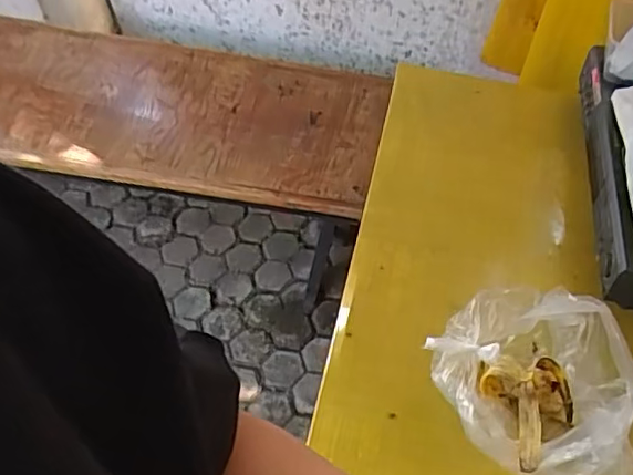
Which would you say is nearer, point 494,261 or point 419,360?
point 419,360

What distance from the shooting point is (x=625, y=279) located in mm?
692

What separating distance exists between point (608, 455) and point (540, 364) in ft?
0.39

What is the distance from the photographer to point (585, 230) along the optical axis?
845 millimetres

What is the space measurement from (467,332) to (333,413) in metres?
0.17

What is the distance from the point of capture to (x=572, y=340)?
0.65m

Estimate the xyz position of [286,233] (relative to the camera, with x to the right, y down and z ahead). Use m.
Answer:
(-0.075, -0.013, 1.835)

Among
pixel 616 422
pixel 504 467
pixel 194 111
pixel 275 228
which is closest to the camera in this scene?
pixel 616 422

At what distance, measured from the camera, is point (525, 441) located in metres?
0.64

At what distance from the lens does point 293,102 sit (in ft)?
4.50

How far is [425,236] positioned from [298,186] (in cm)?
47.6

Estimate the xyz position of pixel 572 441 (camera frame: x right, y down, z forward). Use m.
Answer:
(0.245, 0.194, 0.584)

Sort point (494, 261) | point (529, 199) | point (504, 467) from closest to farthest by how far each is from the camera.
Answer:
point (504, 467), point (494, 261), point (529, 199)

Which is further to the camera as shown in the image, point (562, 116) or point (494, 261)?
point (562, 116)

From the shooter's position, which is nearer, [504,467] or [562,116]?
[504,467]

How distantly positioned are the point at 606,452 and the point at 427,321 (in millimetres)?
231

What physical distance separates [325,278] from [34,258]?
4.992 feet

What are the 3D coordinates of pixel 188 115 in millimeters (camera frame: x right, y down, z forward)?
(-252, -250, 1368)

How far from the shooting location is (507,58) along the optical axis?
4.294 ft

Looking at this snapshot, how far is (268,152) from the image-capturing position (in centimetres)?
131.6

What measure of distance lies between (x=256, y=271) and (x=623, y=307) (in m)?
1.16

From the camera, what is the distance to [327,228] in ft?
5.90

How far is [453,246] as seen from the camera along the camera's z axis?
2.668 feet
